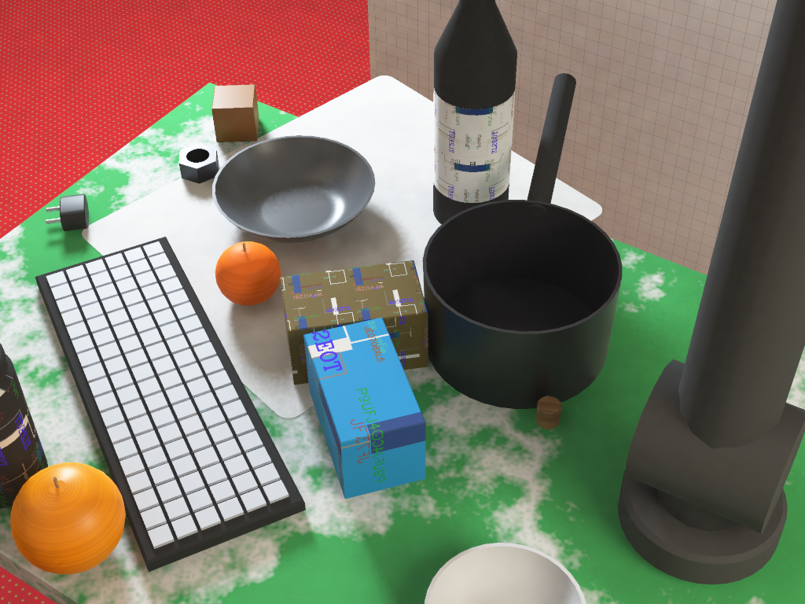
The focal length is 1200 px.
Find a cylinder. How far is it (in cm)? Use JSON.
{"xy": [548, 412], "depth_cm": 100.1}
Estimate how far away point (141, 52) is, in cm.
269.7
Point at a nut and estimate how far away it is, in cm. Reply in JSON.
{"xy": [198, 163], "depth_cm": 125.1}
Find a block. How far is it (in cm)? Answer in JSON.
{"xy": [235, 113], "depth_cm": 128.4}
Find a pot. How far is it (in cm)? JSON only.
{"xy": [522, 289], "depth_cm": 113.2}
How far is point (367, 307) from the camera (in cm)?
102.4
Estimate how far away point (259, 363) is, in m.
1.07
